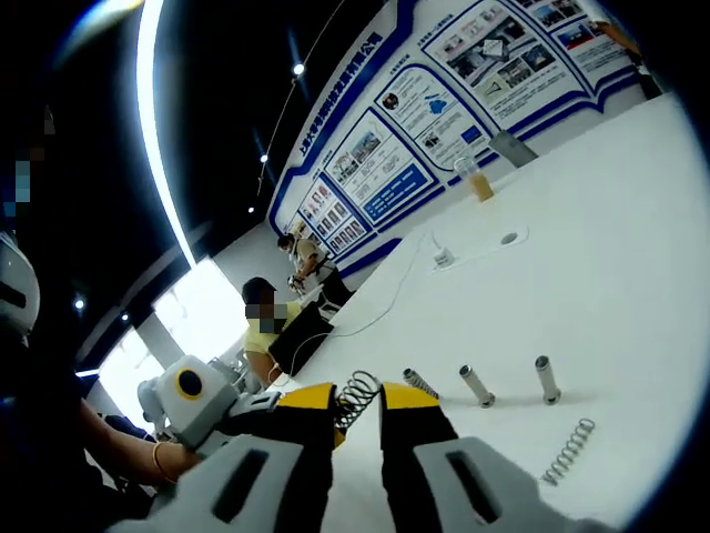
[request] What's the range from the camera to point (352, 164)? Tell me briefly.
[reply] In camera coordinates, point (352, 164) has a depth of 263.3 cm.
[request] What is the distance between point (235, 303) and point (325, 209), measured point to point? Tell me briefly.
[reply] The 3D distance between point (235, 303) and point (325, 209) comes to 267.3 cm.
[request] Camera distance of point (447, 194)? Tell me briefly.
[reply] The range from the camera to point (447, 194) is 218.9 cm.
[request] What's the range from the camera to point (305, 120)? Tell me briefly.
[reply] From the viewpoint of this photo, point (305, 120) is 251.3 cm away.
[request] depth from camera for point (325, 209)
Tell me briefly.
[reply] From the viewpoint of this photo, point (325, 209) is 348.7 cm away.
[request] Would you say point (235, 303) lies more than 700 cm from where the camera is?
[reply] no
